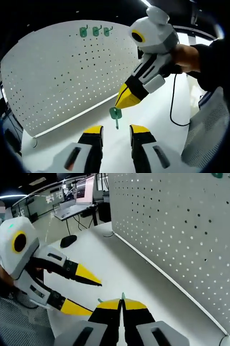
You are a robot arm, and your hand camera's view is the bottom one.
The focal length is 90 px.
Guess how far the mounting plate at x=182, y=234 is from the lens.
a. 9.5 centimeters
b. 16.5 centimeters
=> b. 16.5 centimeters
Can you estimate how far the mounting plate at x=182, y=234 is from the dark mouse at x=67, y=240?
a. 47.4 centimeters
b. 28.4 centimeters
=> a. 47.4 centimeters
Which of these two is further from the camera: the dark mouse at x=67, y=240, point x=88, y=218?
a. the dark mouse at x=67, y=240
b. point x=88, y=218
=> b. point x=88, y=218
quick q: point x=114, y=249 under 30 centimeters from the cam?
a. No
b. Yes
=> a. No
